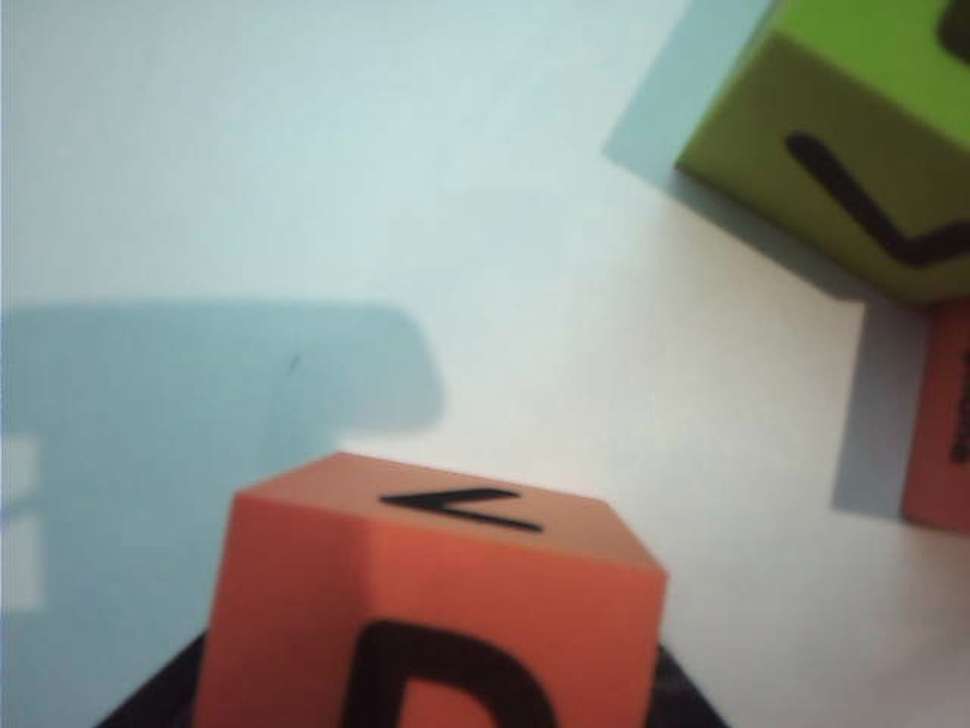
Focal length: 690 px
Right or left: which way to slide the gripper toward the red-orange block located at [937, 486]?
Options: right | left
right
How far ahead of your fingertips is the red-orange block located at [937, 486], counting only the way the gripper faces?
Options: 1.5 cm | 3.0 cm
3.0 cm
